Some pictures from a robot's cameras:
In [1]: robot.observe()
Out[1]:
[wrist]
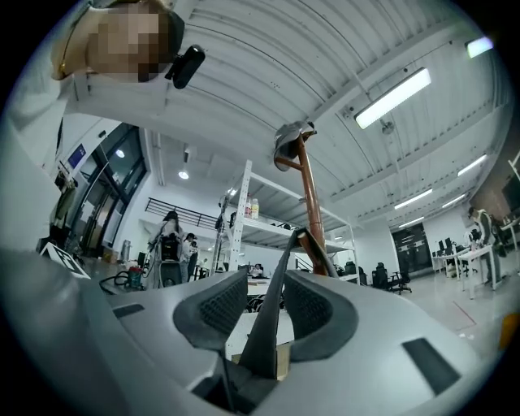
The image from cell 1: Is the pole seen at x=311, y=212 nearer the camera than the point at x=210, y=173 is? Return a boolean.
true
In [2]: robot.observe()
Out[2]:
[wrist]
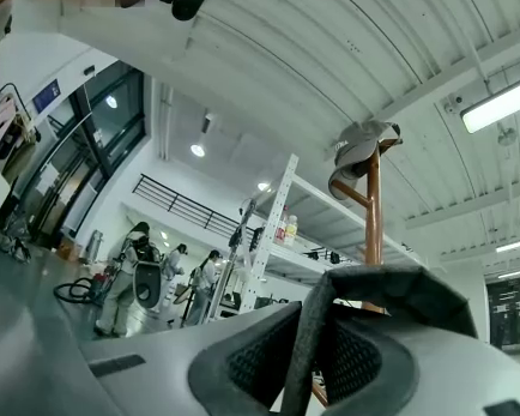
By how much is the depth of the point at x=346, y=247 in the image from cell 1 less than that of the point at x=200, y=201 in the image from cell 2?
5.11 metres
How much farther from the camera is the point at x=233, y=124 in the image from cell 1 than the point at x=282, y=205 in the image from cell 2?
0.66 metres
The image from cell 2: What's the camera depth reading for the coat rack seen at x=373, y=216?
0.30 metres
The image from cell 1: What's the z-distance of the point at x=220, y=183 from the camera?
5.56 metres
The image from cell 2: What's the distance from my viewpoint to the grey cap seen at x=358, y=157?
0.31 metres
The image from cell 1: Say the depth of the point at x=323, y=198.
2.99 metres
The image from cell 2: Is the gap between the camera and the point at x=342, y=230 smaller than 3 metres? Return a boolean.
true
